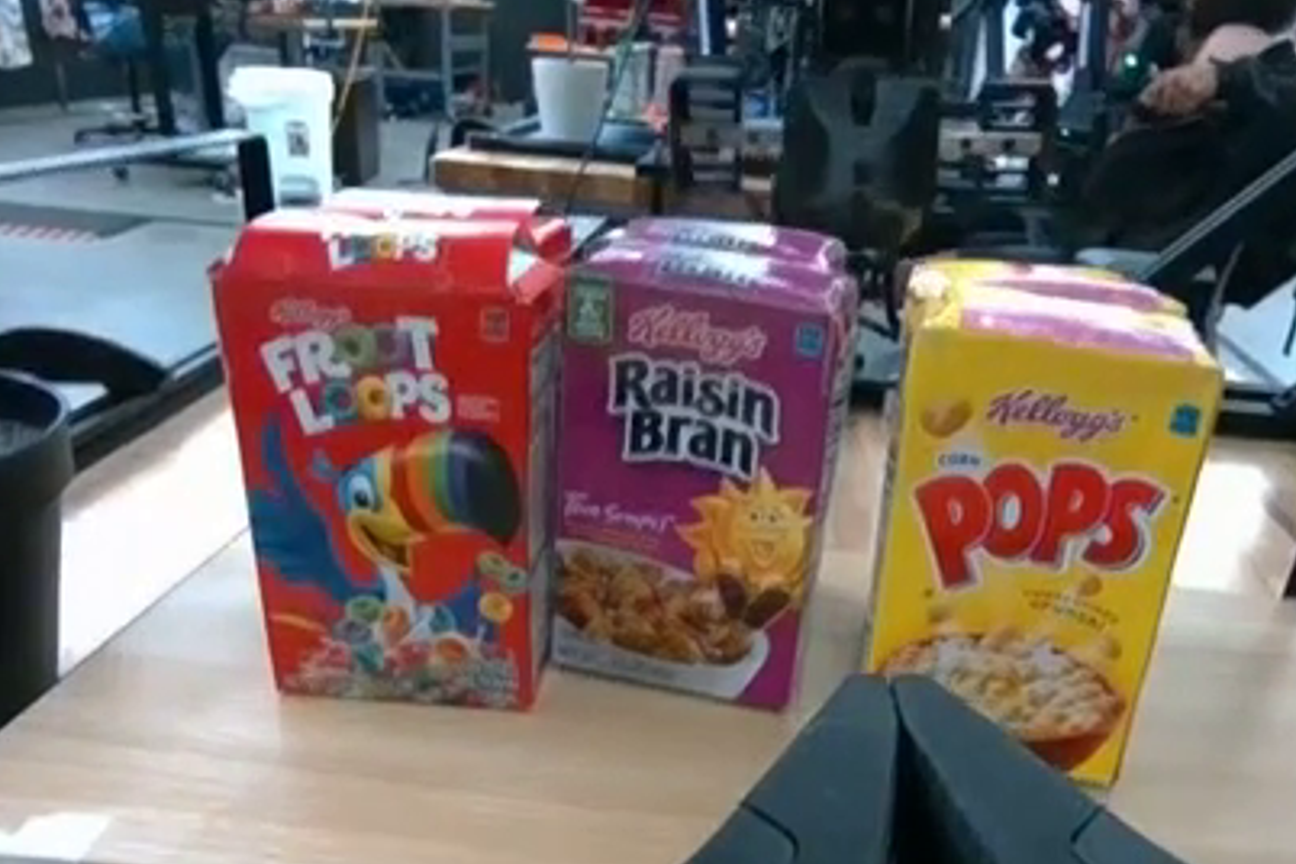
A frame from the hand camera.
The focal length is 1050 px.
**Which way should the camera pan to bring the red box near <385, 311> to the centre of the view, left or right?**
left

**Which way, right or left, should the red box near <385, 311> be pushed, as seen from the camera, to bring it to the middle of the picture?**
right

